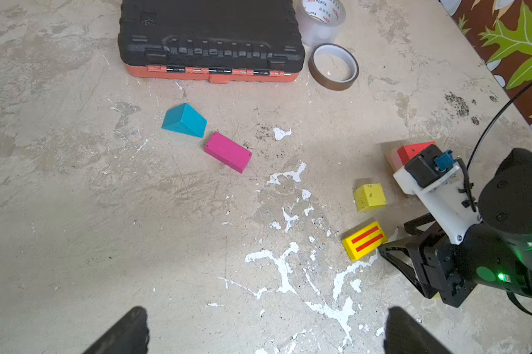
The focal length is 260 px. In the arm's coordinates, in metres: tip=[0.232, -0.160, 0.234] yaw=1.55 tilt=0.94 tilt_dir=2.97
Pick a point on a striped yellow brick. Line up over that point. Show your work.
Striped yellow brick: pixel (364, 241)
Going straight down, the gripper lands at: (222, 319)
Error right in the image ≈ 0.185 m
Error up in the image ≈ 0.087 m
Image right, in the arm's axes = (cos(yaw), sin(yaw)) = (cos(1.55), sin(1.55)) = (0.021, 1.000)
Image up, in the arm's axes = (-sin(yaw), cos(yaw)) = (-1.000, 0.021)
Move = error right × image right + error up × image up = 0.185 × (0.021, 1.000) + 0.087 × (-1.000, 0.021) = (-0.083, 0.187) m
Target = tip + move = (0.232, -0.160) + (-0.083, 0.187) = (0.149, 0.027) m
Distance to move = √((-0.083)² + 0.187²) = 0.205 m
Lined up before the move (within 0.02 m)? 0.205 ≥ 0.02, so no
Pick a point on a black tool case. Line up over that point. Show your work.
Black tool case: pixel (211, 24)
Going straight down, the gripper lands at: (222, 319)
Error right in the image ≈ -0.046 m
Error up in the image ≈ 0.361 m
Image right, in the arm's axes = (cos(yaw), sin(yaw)) = (cos(1.55), sin(1.55)) = (0.021, 1.000)
Image up, in the arm's axes = (-sin(yaw), cos(yaw)) = (-1.000, 0.021)
Move = error right × image right + error up × image up = -0.046 × (0.021, 1.000) + 0.361 × (-1.000, 0.021) = (-0.362, -0.038) m
Target = tip + move = (0.232, -0.160) + (-0.362, -0.038) = (-0.130, -0.198) m
Distance to move = √((-0.362)² + (-0.038)²) = 0.364 m
Lined up before the move (within 0.02 m)? 0.364 ≥ 0.02, so no
